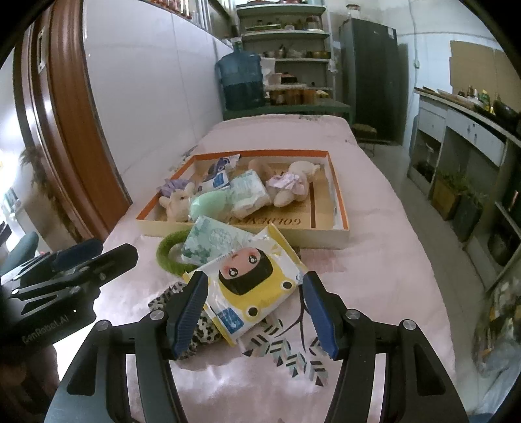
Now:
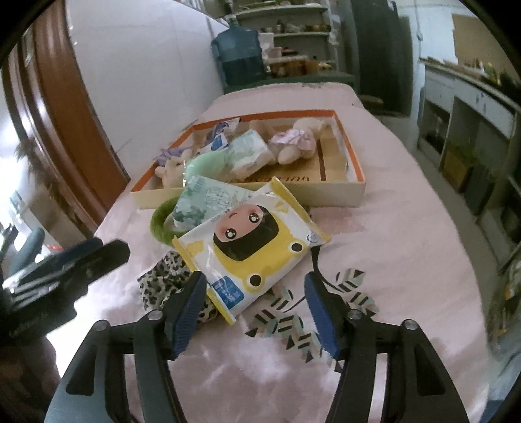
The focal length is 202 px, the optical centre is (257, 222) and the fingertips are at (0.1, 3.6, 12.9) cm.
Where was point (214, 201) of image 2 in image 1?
[217, 241]
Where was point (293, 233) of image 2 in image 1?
[285, 273]
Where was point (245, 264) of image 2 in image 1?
[245, 297]
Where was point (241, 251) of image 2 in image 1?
[241, 287]
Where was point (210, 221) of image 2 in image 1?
[216, 260]
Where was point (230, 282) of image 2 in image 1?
[232, 312]
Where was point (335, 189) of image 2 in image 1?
[323, 235]
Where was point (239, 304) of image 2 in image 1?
[239, 330]
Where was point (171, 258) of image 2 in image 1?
[179, 288]
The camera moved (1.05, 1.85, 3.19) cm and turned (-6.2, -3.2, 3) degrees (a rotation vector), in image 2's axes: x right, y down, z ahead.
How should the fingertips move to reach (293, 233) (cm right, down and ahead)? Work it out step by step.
In image 1: (285, 273)
Lens distortion: too large to triangulate
Depth ≈ 16.4 cm
Right of the camera = (x - centre x) · depth / focal length = (293 - 257) · 16.4 / 202 = 2.9 cm
Down from the camera = (y - centre y) · depth / focal length = (233 - 222) · 16.4 / 202 = 0.9 cm
Offset = (right, down, depth) - fingertips = (2.9, 0.9, 16.4) - (0.1, 3.6, 12.9) = (2.8, -2.7, 3.5) cm
If I closed now, would that point be between the fingertips? no
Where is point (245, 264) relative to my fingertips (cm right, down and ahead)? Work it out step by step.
In image 1: (245, 297)
Lens distortion: too large to triangulate
Depth ≈ 14.8 cm
Right of the camera = (x - centre x) · depth / focal length = (245 - 257) · 14.8 / 202 = -0.9 cm
Down from the camera = (y - centre y) · depth / focal length = (264 - 222) · 14.8 / 202 = 3.1 cm
Offset = (right, down, depth) - fingertips = (-0.9, 3.1, 14.8) - (0.1, 3.6, 12.9) = (-1.0, -0.5, 1.9) cm
If I closed now, would that point be between the fingertips? no
